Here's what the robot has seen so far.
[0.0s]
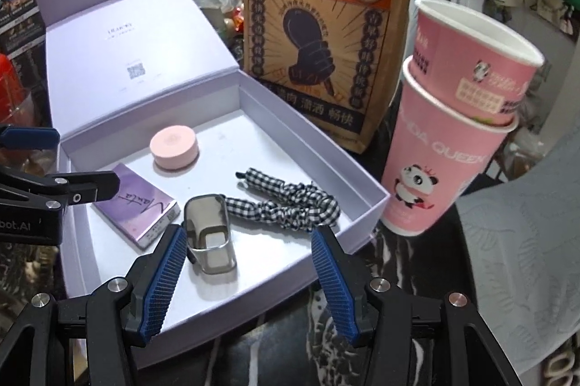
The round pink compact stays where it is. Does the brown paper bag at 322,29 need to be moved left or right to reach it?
Left.
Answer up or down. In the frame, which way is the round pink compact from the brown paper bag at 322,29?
Down.
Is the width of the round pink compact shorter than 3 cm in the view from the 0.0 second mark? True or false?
False.
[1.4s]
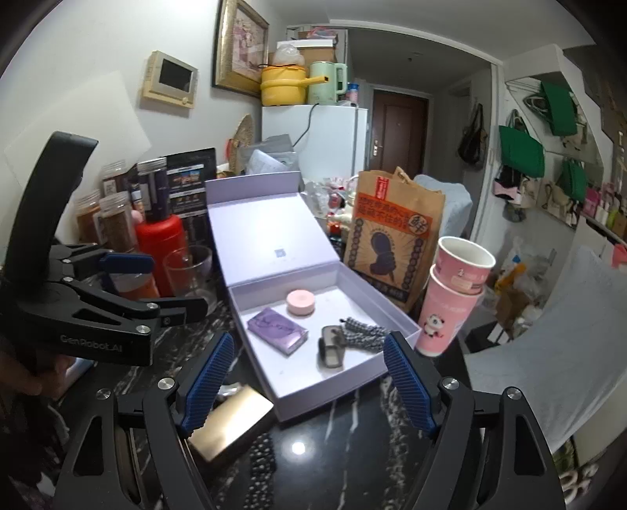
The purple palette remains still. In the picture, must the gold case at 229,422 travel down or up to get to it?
Up.
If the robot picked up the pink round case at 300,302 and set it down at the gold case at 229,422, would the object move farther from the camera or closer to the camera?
Closer.
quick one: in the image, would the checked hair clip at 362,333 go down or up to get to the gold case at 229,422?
Down.
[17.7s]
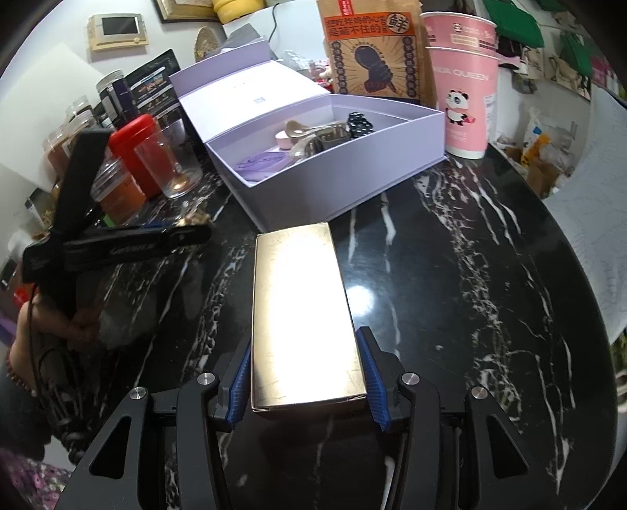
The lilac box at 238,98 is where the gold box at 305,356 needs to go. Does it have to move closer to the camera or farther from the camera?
Farther.
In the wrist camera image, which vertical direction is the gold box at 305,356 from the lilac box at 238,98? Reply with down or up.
Down.
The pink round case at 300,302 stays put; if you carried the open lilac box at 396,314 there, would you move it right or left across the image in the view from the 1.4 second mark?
Left.
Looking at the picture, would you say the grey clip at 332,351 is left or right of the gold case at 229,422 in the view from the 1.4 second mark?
Right.
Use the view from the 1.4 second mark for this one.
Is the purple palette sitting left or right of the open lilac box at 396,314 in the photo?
Left.
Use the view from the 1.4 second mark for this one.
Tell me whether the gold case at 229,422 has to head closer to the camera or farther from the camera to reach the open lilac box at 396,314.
Farther.
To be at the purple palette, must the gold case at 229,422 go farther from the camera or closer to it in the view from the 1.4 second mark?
Farther.
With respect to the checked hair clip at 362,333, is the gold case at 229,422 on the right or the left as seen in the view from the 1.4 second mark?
Left.
